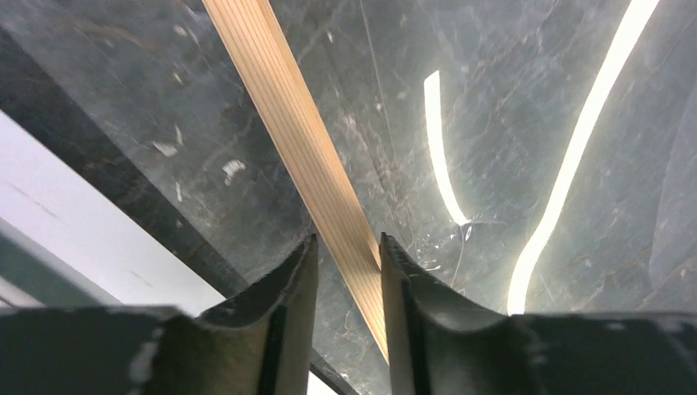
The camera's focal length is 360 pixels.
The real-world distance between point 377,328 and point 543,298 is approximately 0.109 metres.
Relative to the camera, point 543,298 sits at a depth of 0.204 metres.
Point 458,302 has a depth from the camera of 0.080 metres.
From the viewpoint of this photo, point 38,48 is 0.116 metres away.
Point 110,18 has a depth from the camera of 0.118 metres.
